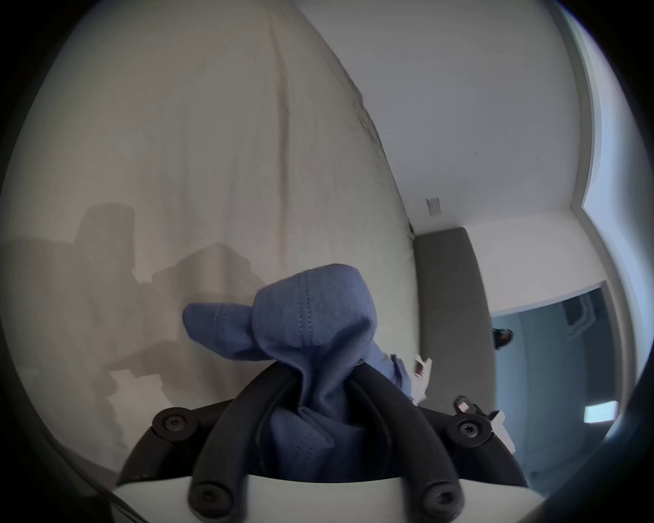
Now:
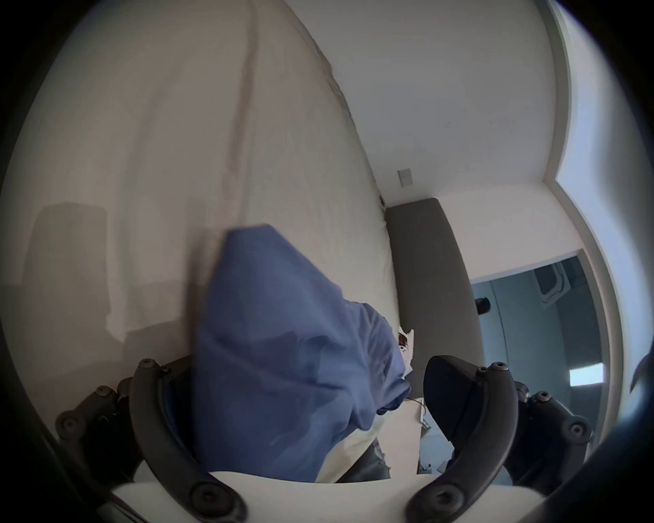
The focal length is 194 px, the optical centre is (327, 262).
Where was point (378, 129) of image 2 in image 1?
[408, 161]
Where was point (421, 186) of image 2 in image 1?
[449, 215]
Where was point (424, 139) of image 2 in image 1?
[452, 169]
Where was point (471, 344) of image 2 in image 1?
[485, 375]
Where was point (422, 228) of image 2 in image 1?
[448, 258]
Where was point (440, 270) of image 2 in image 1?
[462, 301]
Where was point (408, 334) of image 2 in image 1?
[425, 362]
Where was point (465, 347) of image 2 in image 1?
[479, 378]
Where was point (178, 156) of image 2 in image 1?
[250, 273]
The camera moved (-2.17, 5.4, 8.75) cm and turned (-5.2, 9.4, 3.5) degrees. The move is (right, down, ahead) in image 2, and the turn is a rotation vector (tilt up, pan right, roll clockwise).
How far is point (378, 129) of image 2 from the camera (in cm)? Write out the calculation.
Match in image 1: (408, 161)
Lens distortion: too large to triangulate
Depth ≈ 108.9 cm
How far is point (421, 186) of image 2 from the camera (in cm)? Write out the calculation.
Match in image 1: (449, 215)
Lens distortion: too large to triangulate
Depth ≈ 144.6 cm
